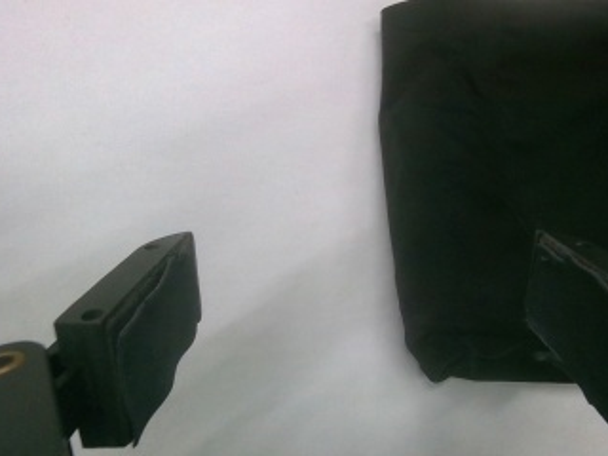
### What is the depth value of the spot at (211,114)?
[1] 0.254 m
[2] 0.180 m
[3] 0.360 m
[2] 0.180 m

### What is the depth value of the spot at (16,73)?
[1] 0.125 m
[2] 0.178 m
[2] 0.178 m

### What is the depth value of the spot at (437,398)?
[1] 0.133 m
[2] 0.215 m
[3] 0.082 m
[1] 0.133 m

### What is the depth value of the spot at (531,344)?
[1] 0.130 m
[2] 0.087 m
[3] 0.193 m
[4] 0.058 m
[1] 0.130 m

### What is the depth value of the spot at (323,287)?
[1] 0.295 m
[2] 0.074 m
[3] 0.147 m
[3] 0.147 m

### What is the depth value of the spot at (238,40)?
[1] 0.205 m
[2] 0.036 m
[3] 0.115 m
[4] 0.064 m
[1] 0.205 m

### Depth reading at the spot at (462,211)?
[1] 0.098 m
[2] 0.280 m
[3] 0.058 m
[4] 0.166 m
[4] 0.166 m

